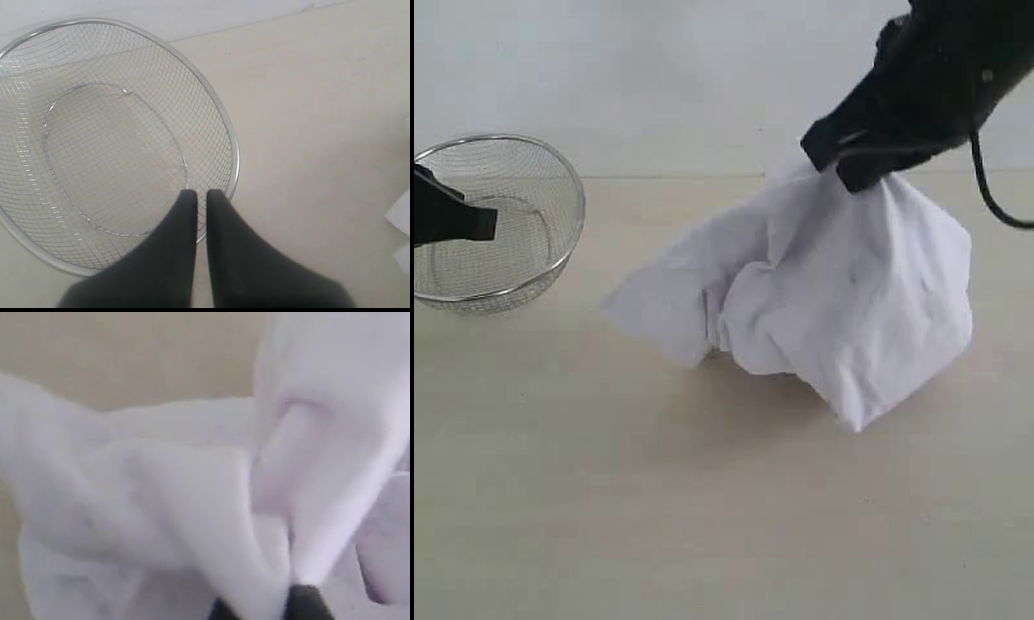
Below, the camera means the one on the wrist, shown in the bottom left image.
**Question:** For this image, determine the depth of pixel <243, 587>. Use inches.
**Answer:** Estimated at 4.5 inches.

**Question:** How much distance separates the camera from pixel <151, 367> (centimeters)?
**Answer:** Pixel <151, 367> sits about 36.6 centimeters away.

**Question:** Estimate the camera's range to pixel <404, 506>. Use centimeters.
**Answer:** About 30.6 centimeters from the camera.

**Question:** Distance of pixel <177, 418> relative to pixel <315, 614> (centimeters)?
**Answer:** Straight line: 24.9 centimeters.

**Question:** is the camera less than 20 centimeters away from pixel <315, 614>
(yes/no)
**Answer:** yes

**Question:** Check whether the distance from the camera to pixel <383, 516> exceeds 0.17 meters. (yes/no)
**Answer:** yes

